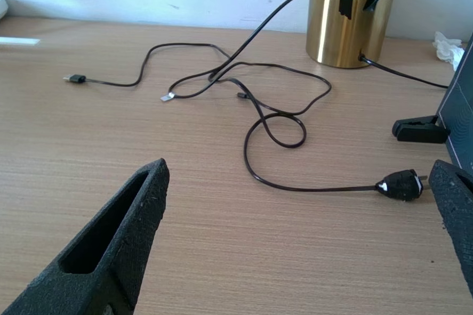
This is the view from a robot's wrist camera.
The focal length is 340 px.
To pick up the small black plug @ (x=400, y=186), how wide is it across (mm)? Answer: Around 28 mm across.
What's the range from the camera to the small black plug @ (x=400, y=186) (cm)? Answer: Approximately 34.1 cm.
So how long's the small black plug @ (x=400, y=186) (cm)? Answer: Best guess, 4.5 cm.
